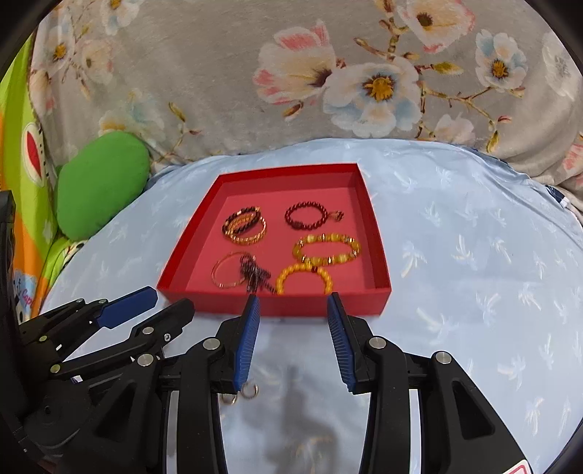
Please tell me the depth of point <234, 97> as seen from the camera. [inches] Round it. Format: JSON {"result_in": 16}
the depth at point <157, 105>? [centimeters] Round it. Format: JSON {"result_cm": 41}
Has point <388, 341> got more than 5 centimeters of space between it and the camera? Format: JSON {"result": true}
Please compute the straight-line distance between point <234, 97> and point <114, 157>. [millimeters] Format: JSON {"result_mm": 369}
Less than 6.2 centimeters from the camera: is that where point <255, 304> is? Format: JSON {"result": false}
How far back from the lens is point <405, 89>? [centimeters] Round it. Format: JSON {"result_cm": 35}
